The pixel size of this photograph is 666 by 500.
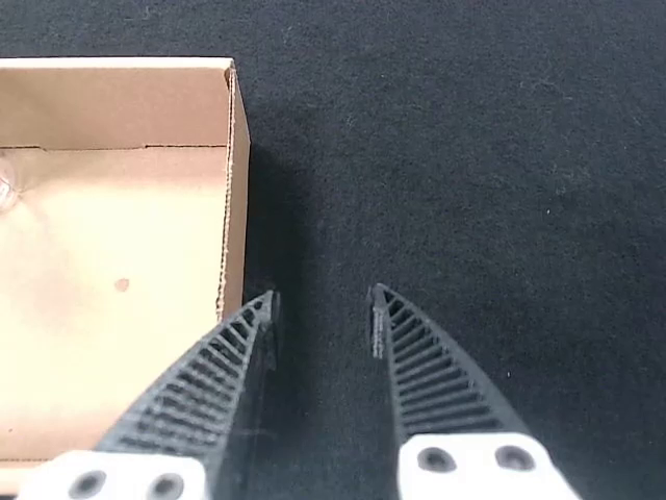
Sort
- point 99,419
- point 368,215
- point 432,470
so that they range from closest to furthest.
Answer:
point 432,470
point 99,419
point 368,215

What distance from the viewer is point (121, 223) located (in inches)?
8.43

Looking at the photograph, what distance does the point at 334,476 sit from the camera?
6.82 inches

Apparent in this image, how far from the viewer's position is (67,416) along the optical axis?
0.181 meters

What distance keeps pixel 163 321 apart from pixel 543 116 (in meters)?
0.208

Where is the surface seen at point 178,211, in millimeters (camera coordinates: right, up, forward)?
(-68, 15, 216)

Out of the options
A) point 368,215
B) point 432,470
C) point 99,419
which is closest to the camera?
point 432,470

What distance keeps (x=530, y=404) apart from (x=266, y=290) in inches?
4.50

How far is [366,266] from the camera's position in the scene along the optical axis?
0.684 feet

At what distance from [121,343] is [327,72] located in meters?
0.170

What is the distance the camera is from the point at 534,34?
0.873 ft

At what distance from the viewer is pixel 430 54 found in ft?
0.857

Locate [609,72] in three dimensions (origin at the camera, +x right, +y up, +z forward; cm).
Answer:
(15.2, 9.2, 25.4)

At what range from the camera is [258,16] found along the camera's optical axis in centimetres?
27.5

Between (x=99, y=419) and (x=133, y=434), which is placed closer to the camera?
(x=133, y=434)

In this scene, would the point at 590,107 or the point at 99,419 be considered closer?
the point at 99,419

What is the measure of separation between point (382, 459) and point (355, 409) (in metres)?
0.020

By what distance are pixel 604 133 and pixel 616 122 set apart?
0.011 meters

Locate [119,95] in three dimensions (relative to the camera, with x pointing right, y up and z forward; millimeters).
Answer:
(-87, 62, 198)

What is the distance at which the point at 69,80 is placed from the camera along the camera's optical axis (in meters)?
0.190

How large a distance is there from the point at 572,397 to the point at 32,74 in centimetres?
24.6

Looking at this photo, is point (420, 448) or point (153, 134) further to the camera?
point (153, 134)

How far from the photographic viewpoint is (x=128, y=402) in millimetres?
182
